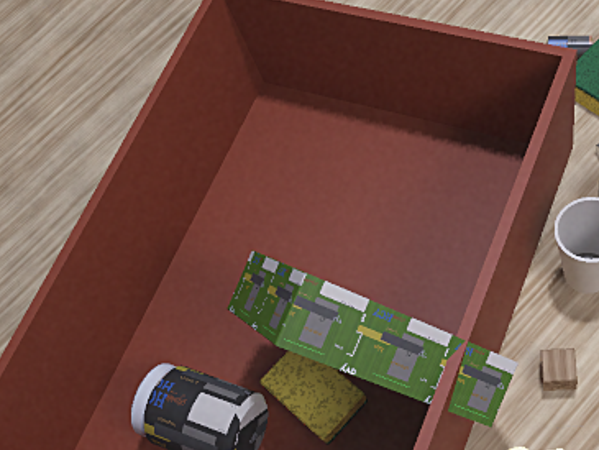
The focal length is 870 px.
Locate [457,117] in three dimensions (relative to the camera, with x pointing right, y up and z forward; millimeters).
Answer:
(179, 122, 989)

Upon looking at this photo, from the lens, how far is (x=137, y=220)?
0.940 metres

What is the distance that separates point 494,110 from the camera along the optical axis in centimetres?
94.5

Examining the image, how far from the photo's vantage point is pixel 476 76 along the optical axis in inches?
35.58

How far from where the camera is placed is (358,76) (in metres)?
1.003

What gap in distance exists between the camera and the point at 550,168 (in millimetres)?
859

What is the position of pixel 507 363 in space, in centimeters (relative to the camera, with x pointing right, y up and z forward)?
(17.7, -11.7, 72.5)

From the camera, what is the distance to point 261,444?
891mm

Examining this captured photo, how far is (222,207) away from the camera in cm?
103.8

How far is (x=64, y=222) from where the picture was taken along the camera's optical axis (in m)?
1.090
